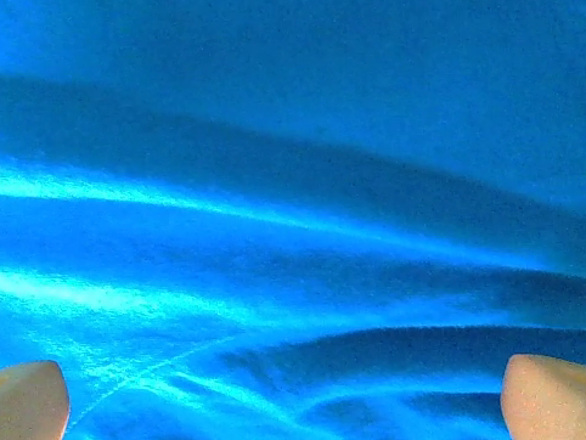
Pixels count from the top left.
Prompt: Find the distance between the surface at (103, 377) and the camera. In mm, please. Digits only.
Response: 140

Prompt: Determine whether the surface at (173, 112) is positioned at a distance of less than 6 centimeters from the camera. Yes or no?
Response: no

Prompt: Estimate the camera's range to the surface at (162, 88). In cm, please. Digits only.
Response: 9.2

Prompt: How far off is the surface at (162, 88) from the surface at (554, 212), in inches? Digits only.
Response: 3.2

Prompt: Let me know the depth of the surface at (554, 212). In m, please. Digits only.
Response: 0.093

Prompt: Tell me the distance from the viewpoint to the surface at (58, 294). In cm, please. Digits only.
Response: 12.5

